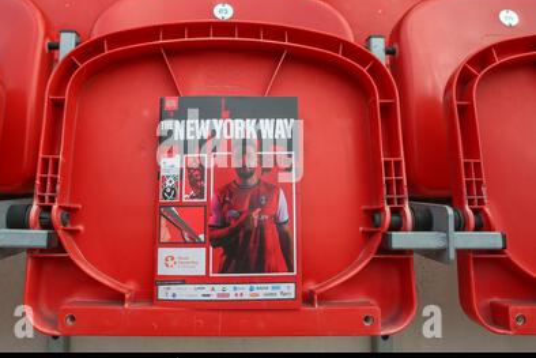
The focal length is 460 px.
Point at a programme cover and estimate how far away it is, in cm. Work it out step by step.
Location: (229, 203)
Endpoints: (226, 306), (231, 97)
Apparent size = sqrt((231 - 226)**2 + (306 - 97)**2) = 209 px
Physical size ~ 23.8 cm
Depth = focal length * physical size / apparent size = 460 * 23.8 / 209 = 52.4 cm
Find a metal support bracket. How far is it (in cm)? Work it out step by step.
Location: (442, 236)
Endpoints: (387, 233), (505, 240)
Apparent size = sqrt((505 - 387)**2 + (240 - 233)**2) = 118 px
Physical size ~ 13.2 cm
Depth = focal length * physical size / apparent size = 460 * 13.2 / 118 = 51.5 cm
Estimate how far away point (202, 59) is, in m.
0.594
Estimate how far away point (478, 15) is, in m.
0.704
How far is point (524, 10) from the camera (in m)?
0.705
